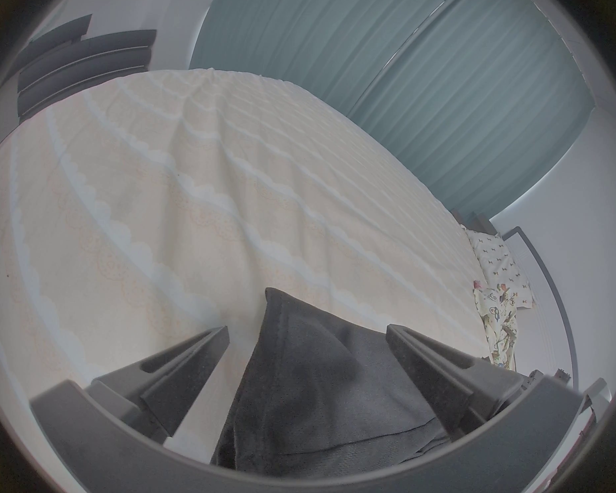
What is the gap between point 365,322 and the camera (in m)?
0.159

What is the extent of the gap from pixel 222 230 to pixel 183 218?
3.5cm

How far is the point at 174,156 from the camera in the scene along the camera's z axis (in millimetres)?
133

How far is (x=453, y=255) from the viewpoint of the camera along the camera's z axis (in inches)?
19.80

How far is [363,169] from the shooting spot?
0.411 metres

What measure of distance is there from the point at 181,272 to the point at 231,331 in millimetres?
51

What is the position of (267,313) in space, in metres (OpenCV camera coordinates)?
(-0.028, 0.047, 0.114)

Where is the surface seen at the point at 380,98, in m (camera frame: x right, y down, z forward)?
(0.549, -1.120, 0.988)

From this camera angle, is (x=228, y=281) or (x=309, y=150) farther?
(x=309, y=150)

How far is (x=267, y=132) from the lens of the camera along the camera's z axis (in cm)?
26.0

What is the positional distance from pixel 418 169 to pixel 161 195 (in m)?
1.692

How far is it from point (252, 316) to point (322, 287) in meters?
0.069

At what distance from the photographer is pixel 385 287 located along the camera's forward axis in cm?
20.5

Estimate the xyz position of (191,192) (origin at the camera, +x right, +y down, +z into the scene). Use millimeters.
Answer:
(-103, -48, 131)

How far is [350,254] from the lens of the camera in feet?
0.663

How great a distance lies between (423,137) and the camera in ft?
3.528

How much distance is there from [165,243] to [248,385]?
0.108 metres

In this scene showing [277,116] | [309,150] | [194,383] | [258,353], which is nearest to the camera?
[194,383]

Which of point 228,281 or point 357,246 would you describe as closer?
point 228,281

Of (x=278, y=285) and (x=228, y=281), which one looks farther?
(x=278, y=285)

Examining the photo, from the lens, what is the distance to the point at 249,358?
94 millimetres

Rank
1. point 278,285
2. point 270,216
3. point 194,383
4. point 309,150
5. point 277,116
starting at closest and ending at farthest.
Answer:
point 194,383
point 278,285
point 270,216
point 309,150
point 277,116

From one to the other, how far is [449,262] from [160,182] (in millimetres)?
651
